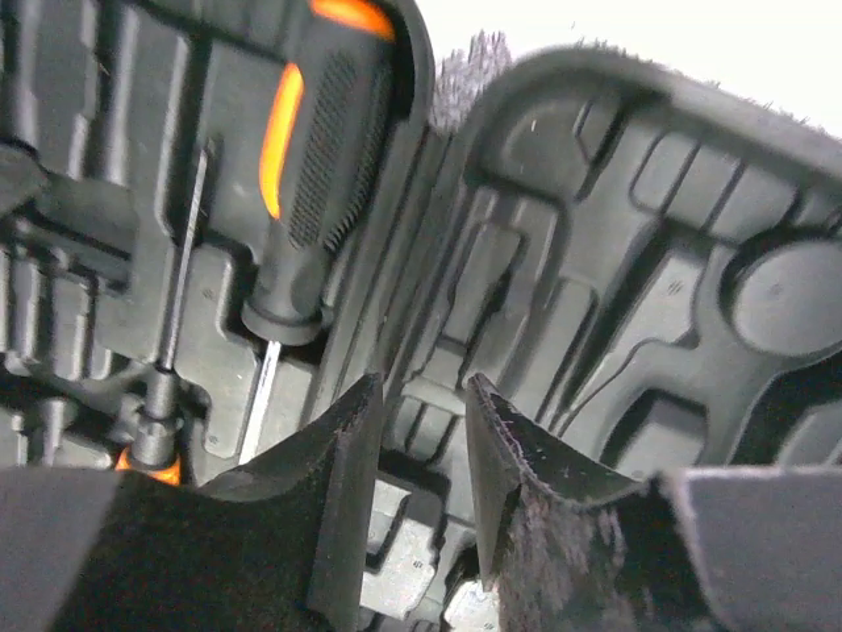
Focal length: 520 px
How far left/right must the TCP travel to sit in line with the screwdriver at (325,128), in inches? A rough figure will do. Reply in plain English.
Taken left-right from the claw, the screwdriver at (325,128) is located 1 in to the left.

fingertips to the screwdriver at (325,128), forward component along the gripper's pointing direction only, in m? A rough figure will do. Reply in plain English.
The along-axis distance from the fingertips to the screwdriver at (325,128) works out to 0.04 m.

